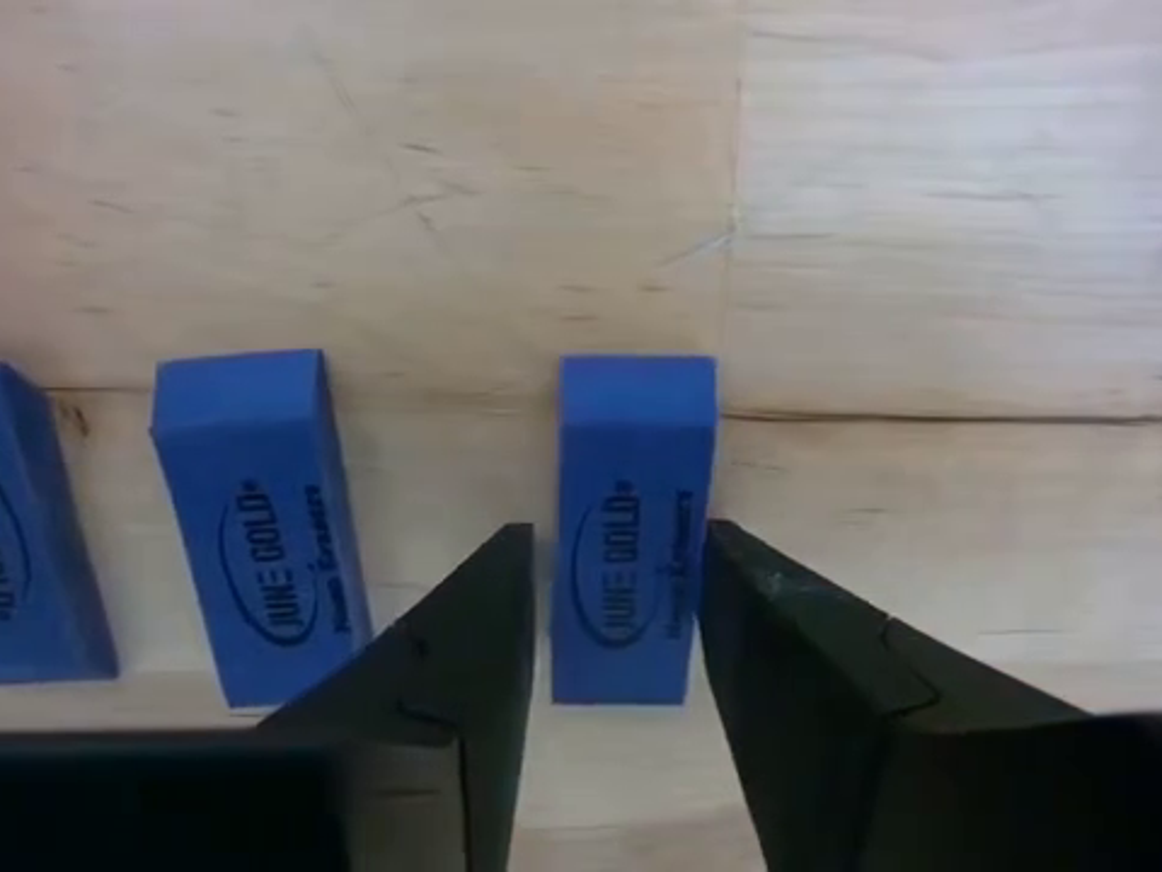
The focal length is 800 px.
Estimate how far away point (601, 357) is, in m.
0.101
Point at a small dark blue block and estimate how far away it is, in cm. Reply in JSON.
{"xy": [637, 400], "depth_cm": 9.7}
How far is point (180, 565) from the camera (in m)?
0.111
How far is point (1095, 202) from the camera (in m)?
0.094
